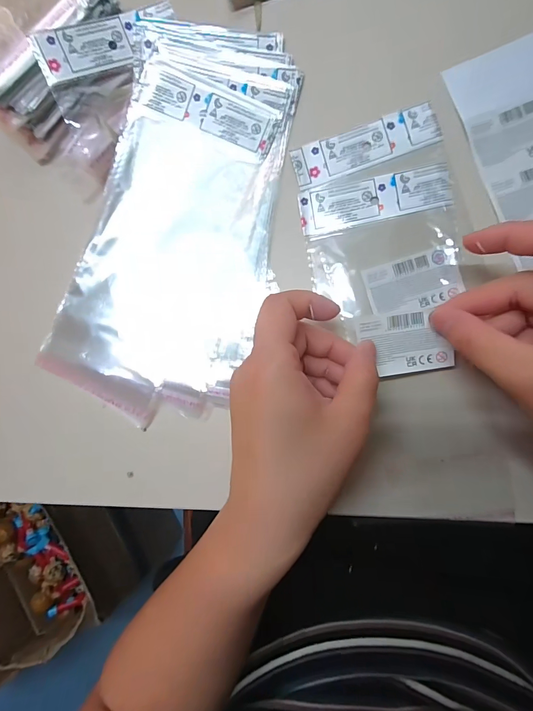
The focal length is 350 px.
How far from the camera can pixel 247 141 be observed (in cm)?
24.9

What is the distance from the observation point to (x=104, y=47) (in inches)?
9.68

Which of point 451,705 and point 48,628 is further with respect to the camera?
point 48,628

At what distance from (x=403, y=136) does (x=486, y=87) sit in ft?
0.20

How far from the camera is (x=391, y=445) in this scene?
23.7cm

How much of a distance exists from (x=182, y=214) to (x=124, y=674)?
316 millimetres

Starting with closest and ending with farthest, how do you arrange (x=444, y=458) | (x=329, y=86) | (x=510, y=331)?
(x=510, y=331)
(x=444, y=458)
(x=329, y=86)

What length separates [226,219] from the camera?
0.25 m

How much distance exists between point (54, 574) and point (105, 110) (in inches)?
36.18

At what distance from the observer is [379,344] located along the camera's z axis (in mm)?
221

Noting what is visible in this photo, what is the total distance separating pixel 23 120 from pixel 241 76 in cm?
16.3

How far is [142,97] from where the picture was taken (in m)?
0.25

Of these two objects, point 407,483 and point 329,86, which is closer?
point 407,483

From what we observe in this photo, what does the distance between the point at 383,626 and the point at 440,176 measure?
0.35m

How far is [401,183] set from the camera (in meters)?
0.24

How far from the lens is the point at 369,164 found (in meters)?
0.24

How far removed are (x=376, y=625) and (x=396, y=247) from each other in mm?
309

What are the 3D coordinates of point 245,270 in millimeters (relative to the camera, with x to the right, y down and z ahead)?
(-15, -61, 252)

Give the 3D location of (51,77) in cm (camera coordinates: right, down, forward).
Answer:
(-14.6, -18.9, 24.0)

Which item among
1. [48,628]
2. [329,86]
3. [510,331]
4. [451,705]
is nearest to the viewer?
[510,331]

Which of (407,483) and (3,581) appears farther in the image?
(3,581)

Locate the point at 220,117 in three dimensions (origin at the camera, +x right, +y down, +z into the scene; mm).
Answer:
(-32, -167, 248)

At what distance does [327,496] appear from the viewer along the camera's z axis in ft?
0.57
